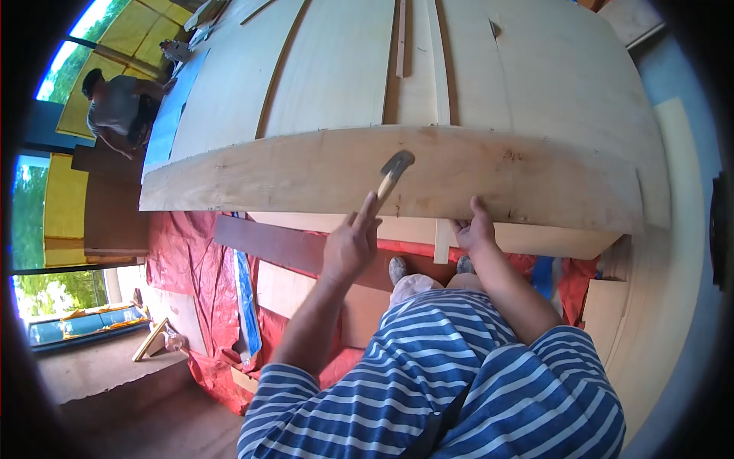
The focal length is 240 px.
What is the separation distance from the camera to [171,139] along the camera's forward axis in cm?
82.4

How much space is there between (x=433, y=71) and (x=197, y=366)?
3.33 meters

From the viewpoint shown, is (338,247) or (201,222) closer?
(338,247)

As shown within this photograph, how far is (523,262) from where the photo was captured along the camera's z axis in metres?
1.16

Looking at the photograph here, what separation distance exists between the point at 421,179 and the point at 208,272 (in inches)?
80.90

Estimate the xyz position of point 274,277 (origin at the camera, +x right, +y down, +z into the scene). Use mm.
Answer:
(-701, 327, 1566)

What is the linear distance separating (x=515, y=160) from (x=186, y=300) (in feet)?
9.31

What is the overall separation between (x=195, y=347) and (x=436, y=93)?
3.16 m

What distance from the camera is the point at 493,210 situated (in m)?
0.48

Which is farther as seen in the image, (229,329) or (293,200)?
(229,329)

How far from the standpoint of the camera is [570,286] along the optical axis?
3.492ft

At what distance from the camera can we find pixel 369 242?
402 millimetres

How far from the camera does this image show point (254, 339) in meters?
1.61

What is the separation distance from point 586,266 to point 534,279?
0.45 m

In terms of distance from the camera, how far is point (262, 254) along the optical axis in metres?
1.61

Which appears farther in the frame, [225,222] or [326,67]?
[225,222]

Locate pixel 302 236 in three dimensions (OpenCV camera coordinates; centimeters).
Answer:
(-46.0, 3.3, 151.0)

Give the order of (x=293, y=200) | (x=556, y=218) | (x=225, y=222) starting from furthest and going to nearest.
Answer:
1. (x=225, y=222)
2. (x=293, y=200)
3. (x=556, y=218)

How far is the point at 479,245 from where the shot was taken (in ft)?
1.42

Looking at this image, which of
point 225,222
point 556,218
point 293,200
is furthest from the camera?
point 225,222

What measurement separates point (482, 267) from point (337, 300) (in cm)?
27.8

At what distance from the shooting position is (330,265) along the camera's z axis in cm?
39.6

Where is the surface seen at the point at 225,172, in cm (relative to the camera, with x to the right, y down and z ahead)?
(-50.8, -20.5, 67.7)
